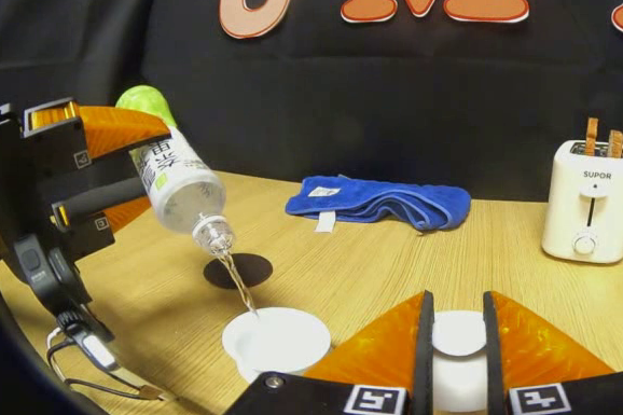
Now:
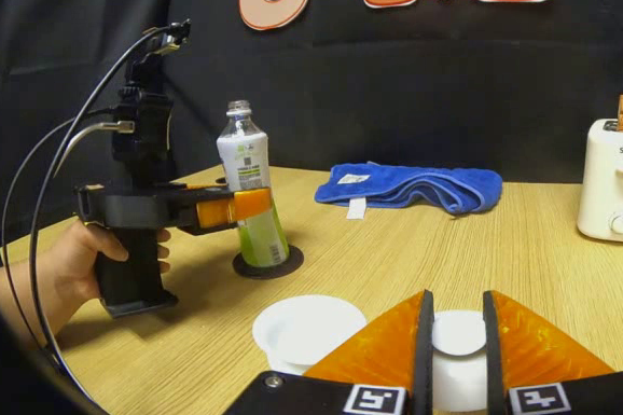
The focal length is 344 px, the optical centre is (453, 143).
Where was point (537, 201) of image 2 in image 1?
[504, 218]
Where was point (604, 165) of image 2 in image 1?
[568, 187]
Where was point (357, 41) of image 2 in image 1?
[332, 55]
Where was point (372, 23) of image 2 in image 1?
[348, 37]
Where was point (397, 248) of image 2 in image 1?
[364, 262]
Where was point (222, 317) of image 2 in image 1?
[191, 325]
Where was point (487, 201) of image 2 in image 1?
[454, 218]
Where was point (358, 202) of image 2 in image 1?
[327, 215]
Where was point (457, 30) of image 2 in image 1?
[431, 48]
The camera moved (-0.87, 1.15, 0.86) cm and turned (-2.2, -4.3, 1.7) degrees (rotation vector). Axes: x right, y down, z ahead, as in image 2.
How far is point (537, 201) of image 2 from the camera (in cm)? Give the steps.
Same point in image 1: (504, 218)
Lens distortion: too large to triangulate
Depth by eye ≈ 58.6 cm
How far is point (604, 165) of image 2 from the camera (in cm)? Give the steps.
Same point in image 1: (568, 187)
Lens distortion: too large to triangulate
Depth by eye ≈ 39.5 cm
